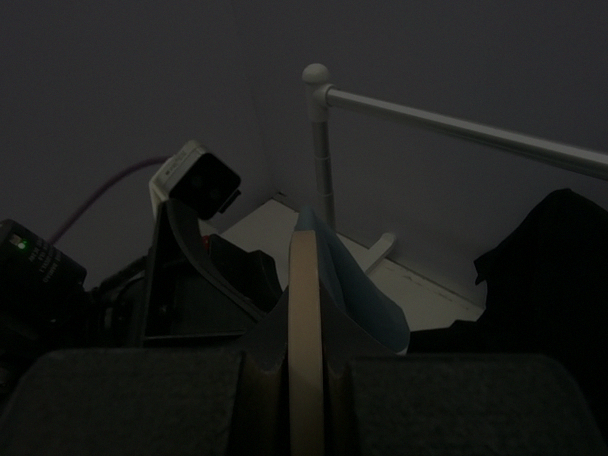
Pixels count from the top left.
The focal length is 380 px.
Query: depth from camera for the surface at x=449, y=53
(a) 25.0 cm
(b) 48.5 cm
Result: b
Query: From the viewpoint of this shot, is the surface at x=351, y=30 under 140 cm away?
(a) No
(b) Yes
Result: b
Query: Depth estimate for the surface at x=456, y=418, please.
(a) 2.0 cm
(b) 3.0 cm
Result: b
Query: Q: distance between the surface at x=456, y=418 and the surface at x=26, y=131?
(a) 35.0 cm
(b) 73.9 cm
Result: b
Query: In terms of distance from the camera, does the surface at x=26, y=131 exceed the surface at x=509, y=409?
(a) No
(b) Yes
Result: b
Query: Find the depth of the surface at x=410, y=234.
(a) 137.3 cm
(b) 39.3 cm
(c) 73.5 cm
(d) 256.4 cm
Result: c
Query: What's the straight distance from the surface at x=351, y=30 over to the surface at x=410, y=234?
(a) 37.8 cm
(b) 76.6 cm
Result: a
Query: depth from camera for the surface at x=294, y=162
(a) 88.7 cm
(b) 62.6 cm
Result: a
